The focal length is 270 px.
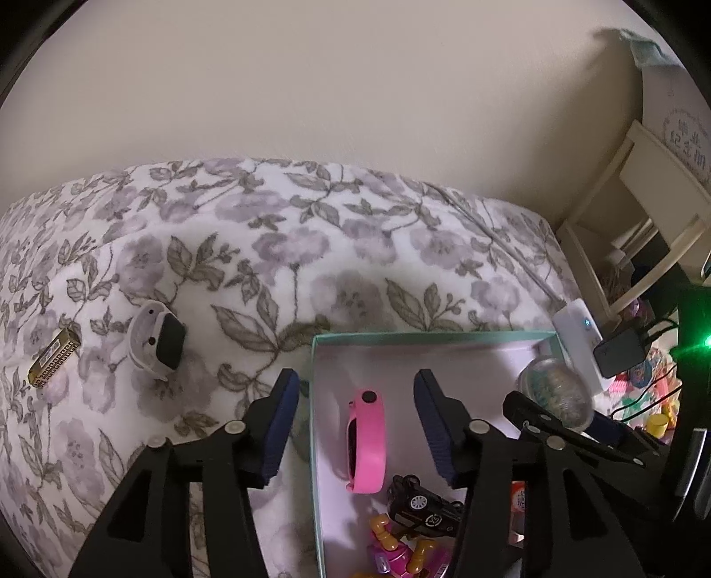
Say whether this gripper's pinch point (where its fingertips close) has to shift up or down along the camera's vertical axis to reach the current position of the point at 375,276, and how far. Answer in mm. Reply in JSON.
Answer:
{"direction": "up", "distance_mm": 61}

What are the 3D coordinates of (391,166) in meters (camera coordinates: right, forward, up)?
(0.052, 0.346, 0.195)

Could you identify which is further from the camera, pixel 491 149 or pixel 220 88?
pixel 491 149

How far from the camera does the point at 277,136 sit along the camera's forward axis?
0.992 feet

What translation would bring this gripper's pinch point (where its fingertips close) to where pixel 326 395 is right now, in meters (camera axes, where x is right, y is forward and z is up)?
(-0.019, 0.053, -0.028)

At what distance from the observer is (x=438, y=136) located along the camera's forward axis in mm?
310

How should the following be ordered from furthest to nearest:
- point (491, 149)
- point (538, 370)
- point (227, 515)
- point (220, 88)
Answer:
point (491, 149) > point (220, 88) > point (538, 370) > point (227, 515)

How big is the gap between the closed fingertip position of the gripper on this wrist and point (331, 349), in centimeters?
6.3

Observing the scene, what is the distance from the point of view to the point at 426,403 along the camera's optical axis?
0.098 meters

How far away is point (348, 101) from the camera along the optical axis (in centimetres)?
27.1

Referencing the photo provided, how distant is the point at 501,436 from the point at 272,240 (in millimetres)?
239

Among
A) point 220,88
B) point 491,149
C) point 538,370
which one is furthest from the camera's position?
point 491,149

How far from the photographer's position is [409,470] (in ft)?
0.541

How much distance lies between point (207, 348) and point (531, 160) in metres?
0.495

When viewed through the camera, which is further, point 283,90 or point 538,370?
point 283,90

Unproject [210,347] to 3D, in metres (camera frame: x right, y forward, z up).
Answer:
(-0.109, 0.187, -0.032)

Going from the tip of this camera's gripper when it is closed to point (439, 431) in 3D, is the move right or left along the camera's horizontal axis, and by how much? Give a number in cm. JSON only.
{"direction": "right", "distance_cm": 2.9}

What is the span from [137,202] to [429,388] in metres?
0.376

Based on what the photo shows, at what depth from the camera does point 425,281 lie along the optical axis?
255 mm

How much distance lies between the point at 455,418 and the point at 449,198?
0.318m

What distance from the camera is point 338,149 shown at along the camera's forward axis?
0.325 metres

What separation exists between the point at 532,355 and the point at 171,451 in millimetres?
292

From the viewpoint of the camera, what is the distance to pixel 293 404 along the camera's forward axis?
0.103 meters

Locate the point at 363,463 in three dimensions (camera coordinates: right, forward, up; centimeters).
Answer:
(0.5, 12.4, -8.1)

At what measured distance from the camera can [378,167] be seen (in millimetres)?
346

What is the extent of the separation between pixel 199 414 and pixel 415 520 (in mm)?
160
